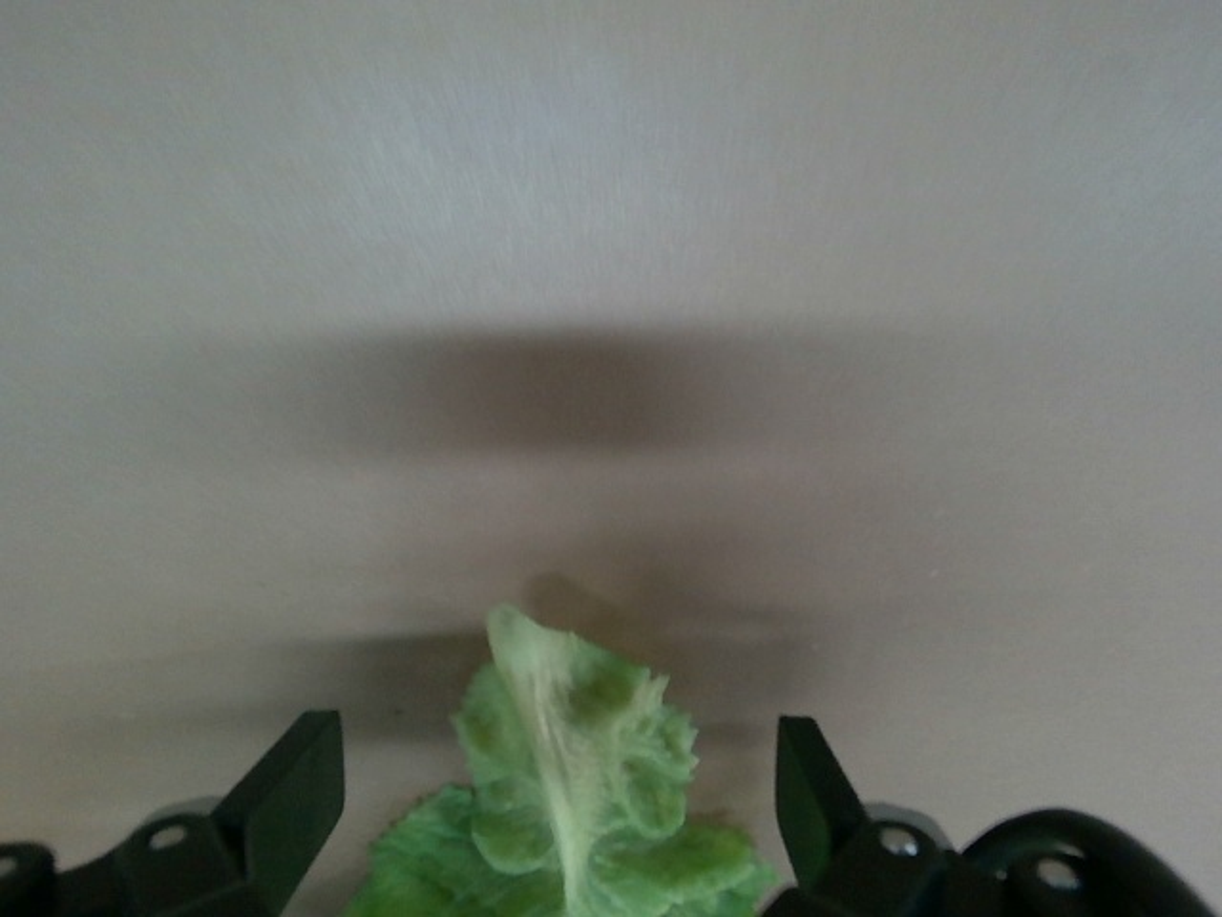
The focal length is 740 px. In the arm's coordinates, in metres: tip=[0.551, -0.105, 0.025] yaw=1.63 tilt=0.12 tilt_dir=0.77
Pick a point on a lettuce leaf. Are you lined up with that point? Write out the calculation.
Lettuce leaf: pixel (569, 826)
Where the gripper would land: (565, 711)
Gap right in the picture ≈ 0.000 m
Gap up in the picture ≈ -0.033 m
Picture right, in the arm's axes = (cos(yaw), sin(yaw)) = (cos(1.63), sin(1.63)) = (-0.059, 0.998)
Picture up, in the arm's axes = (-sin(yaw), cos(yaw)) = (-0.998, -0.059)
Move = gap right · picture right + gap up · picture up = 0.000 · (-0.059, 0.998) + (-0.033) · (-0.998, -0.059) = (0.033, 0.002) m
Goal = tip + move = (0.551, -0.105) + (0.033, 0.002) = (0.584, -0.103) m
Distance to move = √(0.033² + 0.002²) = 0.033 m
Lined up (within 0.02 m)? 0.033 ≥ 0.02, so no
